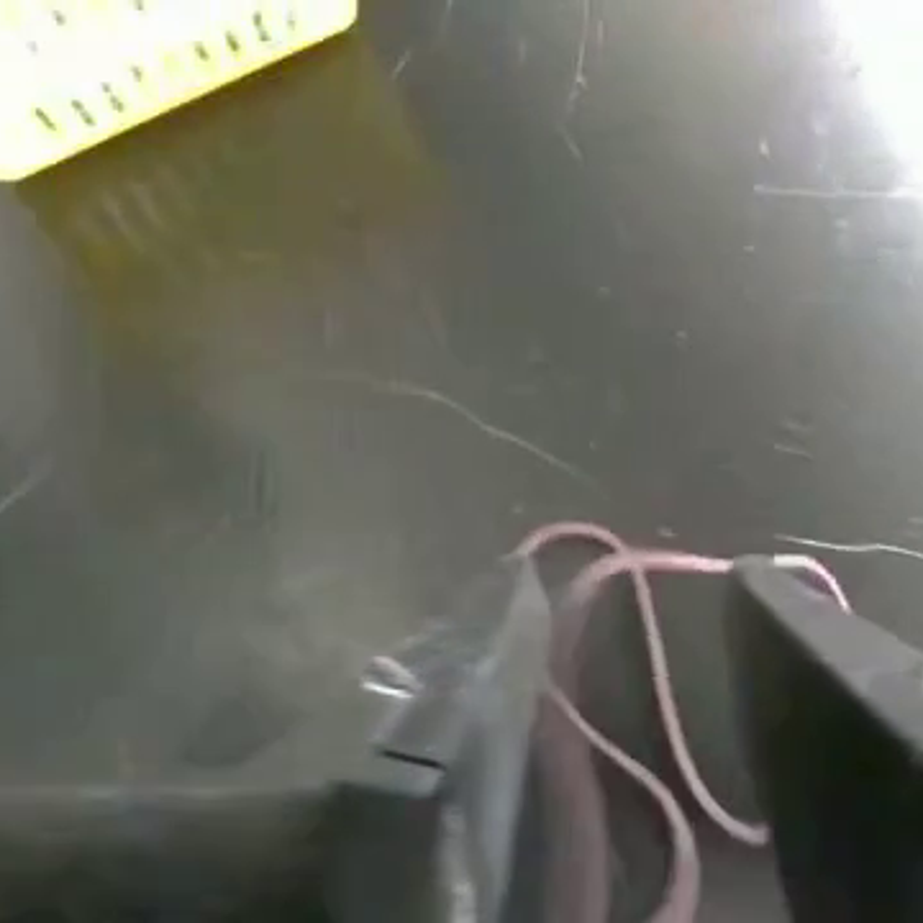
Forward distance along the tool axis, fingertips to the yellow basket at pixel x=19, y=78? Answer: 0.088 m
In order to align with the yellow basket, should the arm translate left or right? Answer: Left
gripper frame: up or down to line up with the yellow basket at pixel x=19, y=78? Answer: Up
